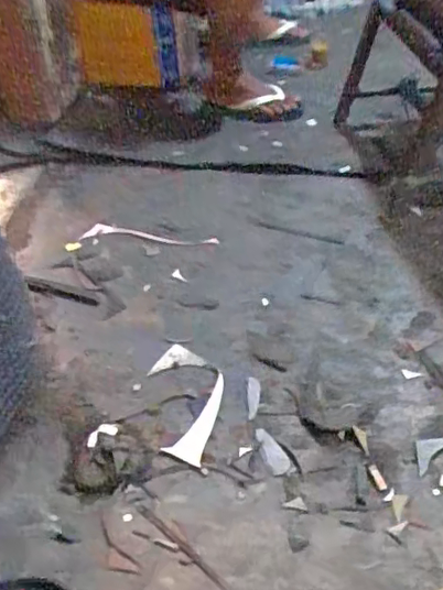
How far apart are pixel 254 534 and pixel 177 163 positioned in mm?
906

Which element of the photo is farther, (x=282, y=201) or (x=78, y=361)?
(x=282, y=201)

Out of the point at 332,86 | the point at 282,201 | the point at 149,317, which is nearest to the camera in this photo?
the point at 149,317

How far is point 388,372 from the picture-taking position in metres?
0.867

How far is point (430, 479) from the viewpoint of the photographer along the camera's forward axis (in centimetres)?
74.6

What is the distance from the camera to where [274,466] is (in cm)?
77.6

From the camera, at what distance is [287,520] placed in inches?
27.86

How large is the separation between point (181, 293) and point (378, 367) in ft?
1.128

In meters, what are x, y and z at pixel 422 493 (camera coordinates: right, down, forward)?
(0.240, 0.238, 0.731)

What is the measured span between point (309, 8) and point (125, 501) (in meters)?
1.656

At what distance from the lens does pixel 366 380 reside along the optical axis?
2.835 feet

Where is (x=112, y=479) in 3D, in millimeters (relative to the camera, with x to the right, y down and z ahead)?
(-131, 224, 769)

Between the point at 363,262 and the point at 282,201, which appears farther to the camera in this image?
the point at 282,201

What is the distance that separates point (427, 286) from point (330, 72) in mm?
635

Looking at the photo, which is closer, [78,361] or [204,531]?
[204,531]

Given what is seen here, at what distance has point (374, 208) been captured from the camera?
1.175m

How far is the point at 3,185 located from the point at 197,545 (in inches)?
37.57

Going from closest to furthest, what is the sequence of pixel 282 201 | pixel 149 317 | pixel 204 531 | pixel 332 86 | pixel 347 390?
1. pixel 204 531
2. pixel 347 390
3. pixel 149 317
4. pixel 282 201
5. pixel 332 86

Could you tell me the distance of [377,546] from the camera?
0.664 metres

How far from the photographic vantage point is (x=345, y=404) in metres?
0.836

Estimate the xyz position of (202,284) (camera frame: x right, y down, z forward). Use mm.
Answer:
(-32, -18, 1045)

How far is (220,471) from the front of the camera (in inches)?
30.63

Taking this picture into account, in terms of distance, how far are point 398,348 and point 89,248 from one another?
1.921ft
